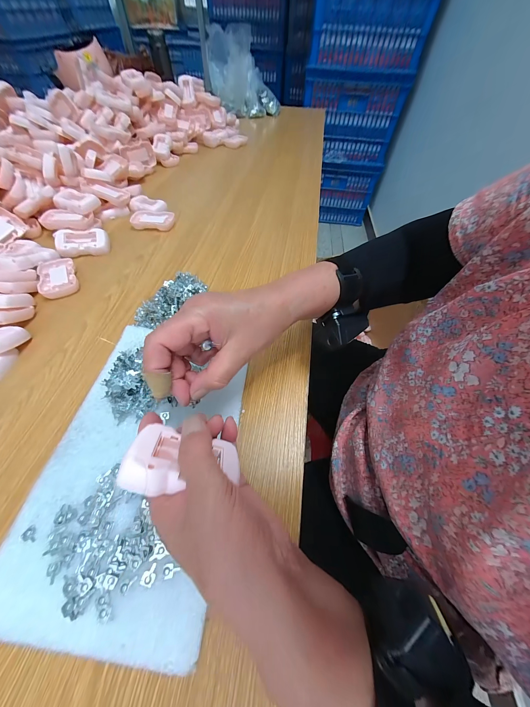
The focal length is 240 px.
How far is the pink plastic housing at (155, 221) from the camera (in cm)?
51.7
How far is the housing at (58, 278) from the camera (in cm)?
40.1
